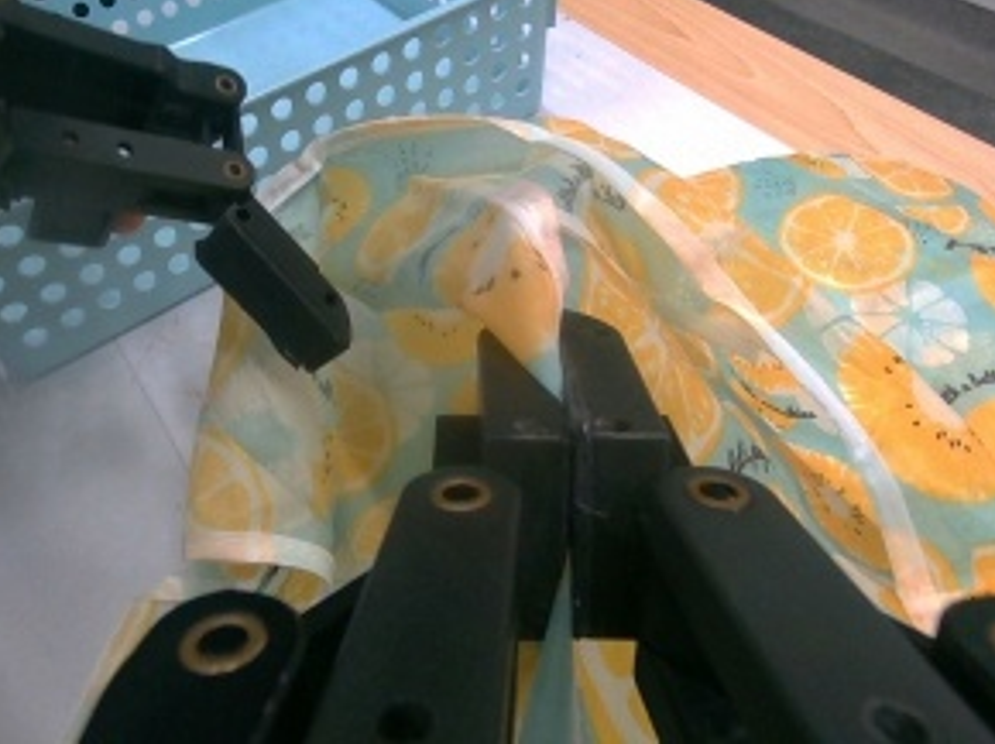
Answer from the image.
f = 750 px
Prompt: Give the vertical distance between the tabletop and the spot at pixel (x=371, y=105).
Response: Its height is 6.2 centimetres.

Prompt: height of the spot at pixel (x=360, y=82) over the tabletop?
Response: Its height is 7.5 centimetres.

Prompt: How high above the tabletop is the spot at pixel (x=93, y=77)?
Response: It's 15.0 centimetres up.

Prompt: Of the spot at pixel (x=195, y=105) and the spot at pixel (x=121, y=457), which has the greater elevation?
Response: It's the spot at pixel (x=195, y=105).

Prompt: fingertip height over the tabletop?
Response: I'd estimate 14.9 centimetres.

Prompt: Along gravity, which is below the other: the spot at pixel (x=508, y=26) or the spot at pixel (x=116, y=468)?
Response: The spot at pixel (x=116, y=468) is lower.

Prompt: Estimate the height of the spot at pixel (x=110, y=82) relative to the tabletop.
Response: It's 14.8 centimetres up.

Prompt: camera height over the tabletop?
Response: The camera is at 24.0 centimetres.

